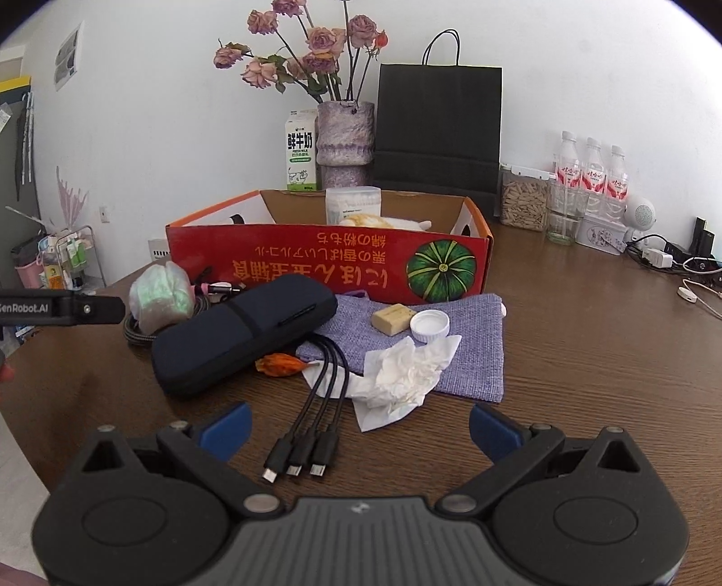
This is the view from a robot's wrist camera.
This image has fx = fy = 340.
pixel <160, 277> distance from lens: 245mm
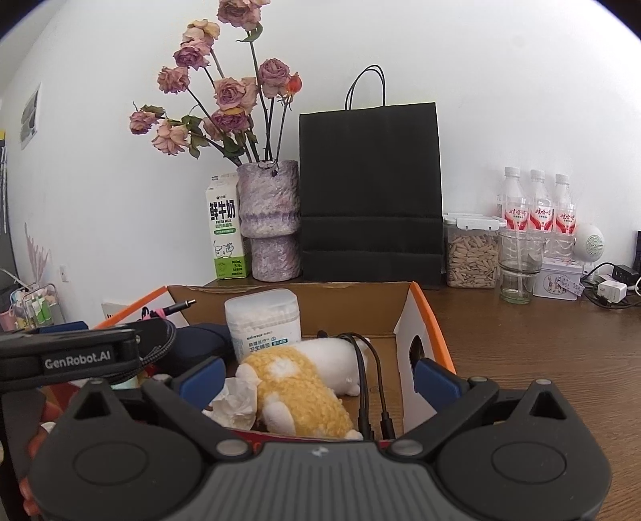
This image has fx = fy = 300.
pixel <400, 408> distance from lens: 237mm
